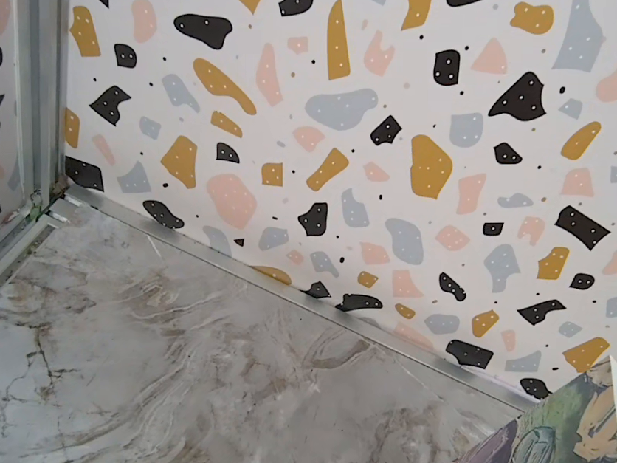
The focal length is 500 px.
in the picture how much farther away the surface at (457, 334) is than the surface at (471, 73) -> The surface at (457, 334) sits 0.149m further back.
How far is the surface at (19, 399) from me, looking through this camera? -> About 0.365m from the camera.
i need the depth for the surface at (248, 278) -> Estimated at 0.541m.
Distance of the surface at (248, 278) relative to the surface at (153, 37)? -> The distance is about 0.234m.
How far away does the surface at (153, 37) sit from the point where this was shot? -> The camera is 0.461m from the surface at (153, 37).
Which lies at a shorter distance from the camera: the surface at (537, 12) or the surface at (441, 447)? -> The surface at (537, 12) is closer to the camera.
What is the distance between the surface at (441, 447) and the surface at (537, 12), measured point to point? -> That's roughly 0.363m.
